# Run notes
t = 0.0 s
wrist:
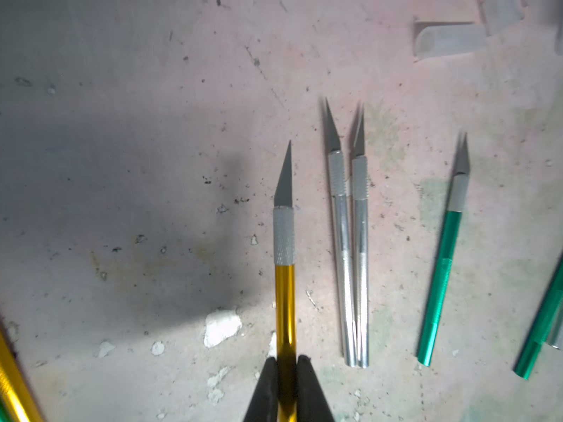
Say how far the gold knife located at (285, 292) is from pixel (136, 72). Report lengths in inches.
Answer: About 4.0 in.
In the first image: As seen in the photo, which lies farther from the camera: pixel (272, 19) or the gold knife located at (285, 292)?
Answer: Pixel (272, 19).
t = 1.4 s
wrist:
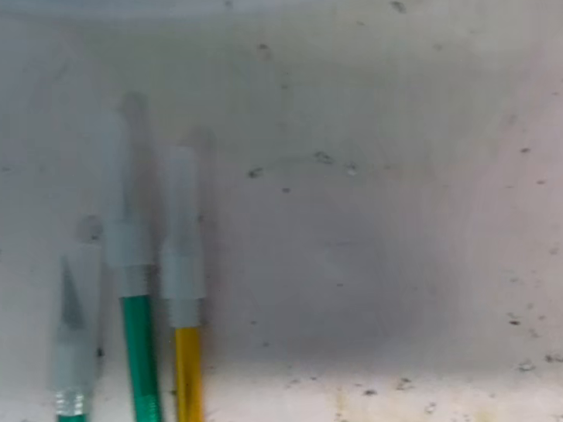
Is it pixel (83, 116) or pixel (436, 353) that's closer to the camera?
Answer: Pixel (436, 353).
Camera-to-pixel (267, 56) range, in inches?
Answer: About 6.6 in.
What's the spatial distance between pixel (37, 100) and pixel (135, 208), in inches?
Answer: About 1.5 in.
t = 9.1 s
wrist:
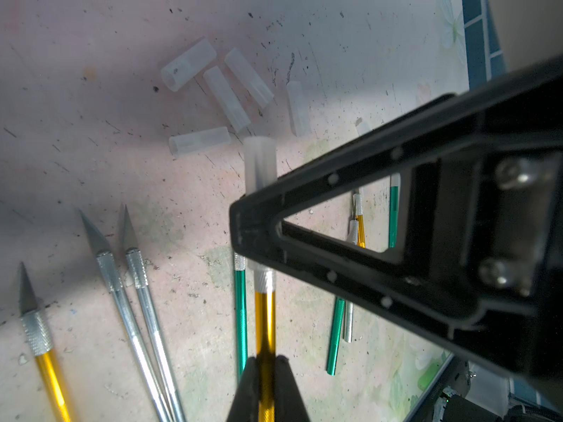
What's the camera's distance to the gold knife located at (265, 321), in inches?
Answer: About 3.3 in.
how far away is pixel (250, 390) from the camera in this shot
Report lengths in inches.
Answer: About 2.8 in.
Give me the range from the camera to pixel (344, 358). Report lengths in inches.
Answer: About 9.5 in.
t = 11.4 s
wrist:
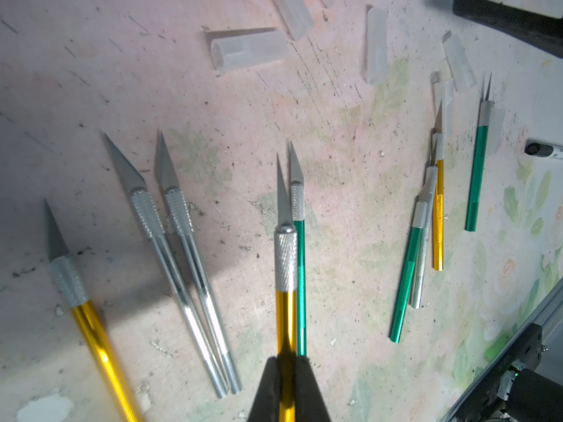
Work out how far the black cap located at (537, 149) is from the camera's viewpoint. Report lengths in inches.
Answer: About 10.2 in.
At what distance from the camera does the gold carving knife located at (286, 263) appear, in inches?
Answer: About 3.4 in.
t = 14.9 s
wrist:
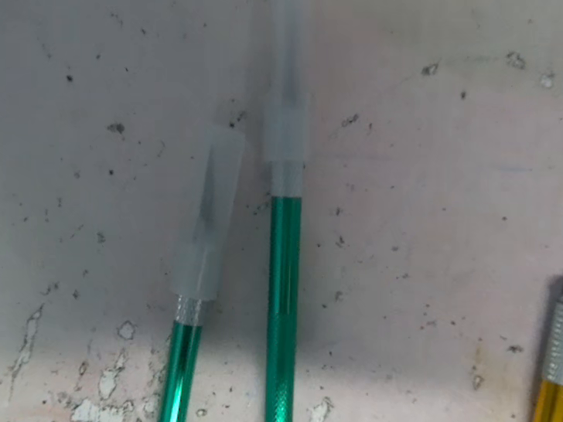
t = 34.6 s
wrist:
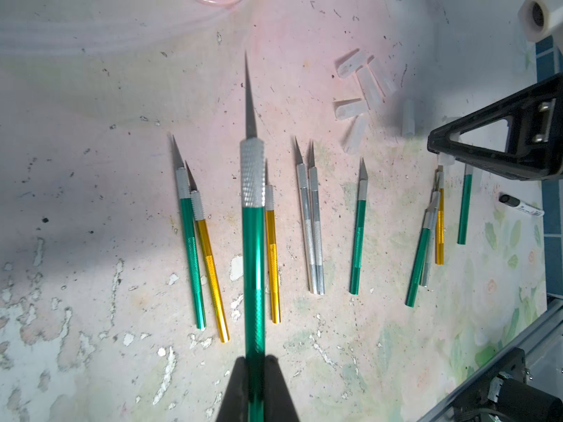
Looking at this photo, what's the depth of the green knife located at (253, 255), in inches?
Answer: About 3.0 in.
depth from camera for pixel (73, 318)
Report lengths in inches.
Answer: About 5.3 in.
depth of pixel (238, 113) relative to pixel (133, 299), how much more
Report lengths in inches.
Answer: About 1.7 in.
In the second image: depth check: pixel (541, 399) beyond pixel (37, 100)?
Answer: No.
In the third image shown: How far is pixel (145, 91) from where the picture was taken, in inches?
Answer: About 5.4 in.
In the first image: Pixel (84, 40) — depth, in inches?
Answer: About 3.9 in.
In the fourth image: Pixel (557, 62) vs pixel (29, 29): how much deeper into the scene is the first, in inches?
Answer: About 7.1 in.
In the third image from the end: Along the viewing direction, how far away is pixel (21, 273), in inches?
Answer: About 3.8 in.
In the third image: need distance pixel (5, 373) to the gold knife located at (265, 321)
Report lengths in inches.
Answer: About 5.2 in.
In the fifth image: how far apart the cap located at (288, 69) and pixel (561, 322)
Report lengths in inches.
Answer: About 3.6 in.
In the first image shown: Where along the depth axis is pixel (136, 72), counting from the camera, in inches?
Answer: About 4.0 in.
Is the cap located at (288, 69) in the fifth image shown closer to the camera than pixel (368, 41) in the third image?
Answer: Yes.
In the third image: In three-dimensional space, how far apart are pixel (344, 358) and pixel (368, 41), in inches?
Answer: About 12.1 in.
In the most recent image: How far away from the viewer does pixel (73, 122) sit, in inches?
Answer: About 5.4 in.
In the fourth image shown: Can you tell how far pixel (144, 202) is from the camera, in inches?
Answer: About 4.3 in.
